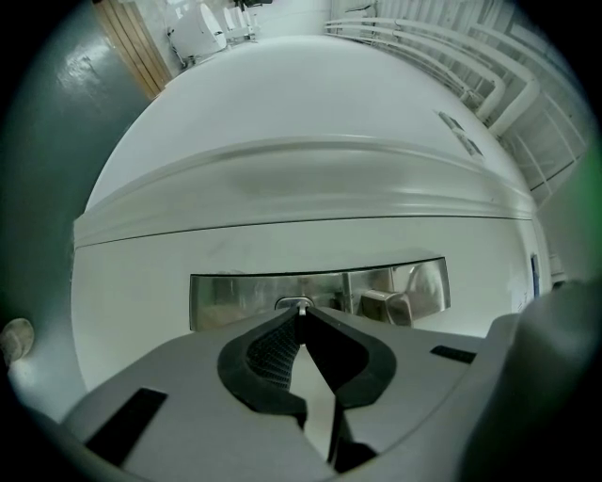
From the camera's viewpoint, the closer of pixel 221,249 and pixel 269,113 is pixel 221,249.
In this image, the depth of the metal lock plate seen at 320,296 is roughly 132 millimeters.
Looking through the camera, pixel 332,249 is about 148 millimeters away.
